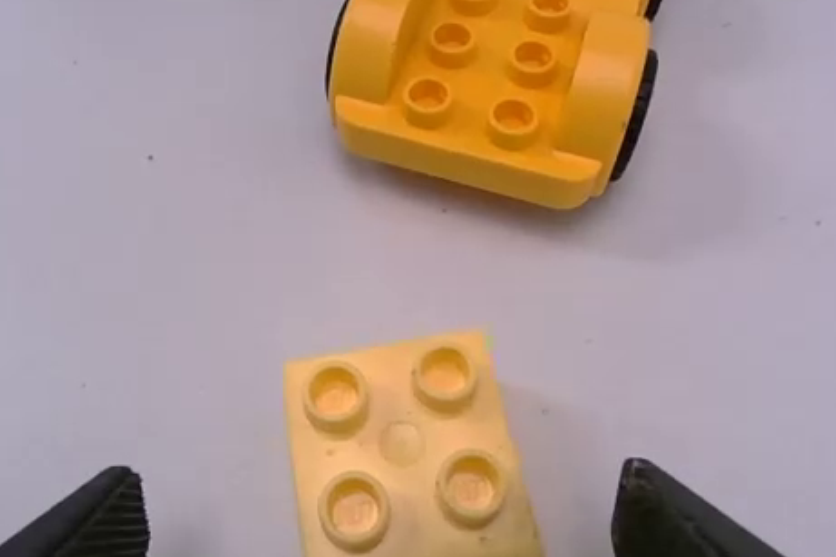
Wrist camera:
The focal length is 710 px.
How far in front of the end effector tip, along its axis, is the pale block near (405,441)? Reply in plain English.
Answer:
Projected onto the approach axis, the distance from the fingertips to the pale block near (405,441) comes to 0.3 in.
